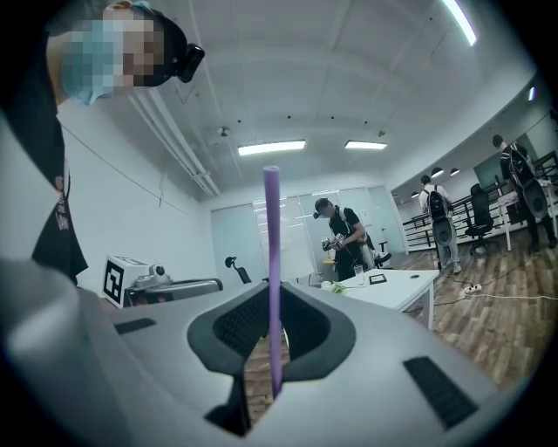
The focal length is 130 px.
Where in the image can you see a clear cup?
(357,275)

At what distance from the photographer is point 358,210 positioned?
331.8 centimetres

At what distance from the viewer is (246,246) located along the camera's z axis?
2.859 metres

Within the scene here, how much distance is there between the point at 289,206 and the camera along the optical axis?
320.5 cm

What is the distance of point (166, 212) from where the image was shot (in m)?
1.705

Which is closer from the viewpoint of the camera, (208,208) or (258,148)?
(258,148)

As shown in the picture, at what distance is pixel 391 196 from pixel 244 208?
4571 mm

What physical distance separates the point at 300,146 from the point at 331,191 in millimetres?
1661

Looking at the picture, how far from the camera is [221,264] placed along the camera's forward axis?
2.699 meters

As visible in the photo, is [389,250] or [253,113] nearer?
[253,113]

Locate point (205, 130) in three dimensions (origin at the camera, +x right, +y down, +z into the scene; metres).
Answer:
(-1.577, -1.911, 2.230)

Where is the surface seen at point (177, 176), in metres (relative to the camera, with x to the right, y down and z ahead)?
(-2.023, -0.874, 2.134)

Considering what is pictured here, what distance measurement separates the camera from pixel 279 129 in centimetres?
260.4

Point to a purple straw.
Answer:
[273,262]

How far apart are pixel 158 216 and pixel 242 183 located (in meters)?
2.140

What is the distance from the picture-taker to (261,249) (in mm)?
2869

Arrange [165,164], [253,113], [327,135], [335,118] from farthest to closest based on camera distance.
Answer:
[327,135], [335,118], [253,113], [165,164]

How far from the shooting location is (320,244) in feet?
9.837

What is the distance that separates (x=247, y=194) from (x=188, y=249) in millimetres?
1829
